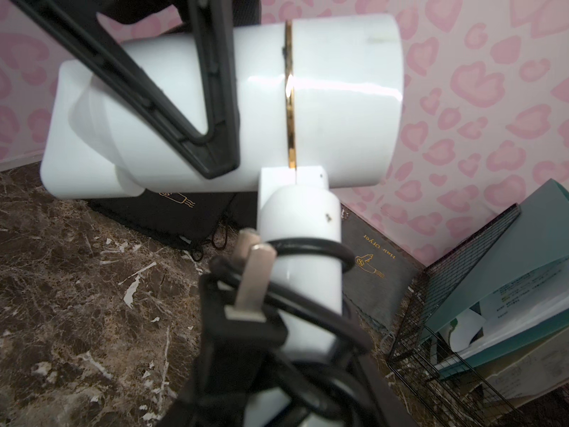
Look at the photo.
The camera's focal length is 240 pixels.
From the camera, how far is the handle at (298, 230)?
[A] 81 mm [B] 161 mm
[A]
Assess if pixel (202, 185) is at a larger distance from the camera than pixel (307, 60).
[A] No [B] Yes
[B]
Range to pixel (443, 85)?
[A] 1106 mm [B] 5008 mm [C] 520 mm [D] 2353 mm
[C]
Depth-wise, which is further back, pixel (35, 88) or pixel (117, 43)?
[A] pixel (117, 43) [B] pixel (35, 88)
[B]
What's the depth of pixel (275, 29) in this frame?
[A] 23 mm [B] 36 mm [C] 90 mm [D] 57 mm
[C]
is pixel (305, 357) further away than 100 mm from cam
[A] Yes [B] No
[B]
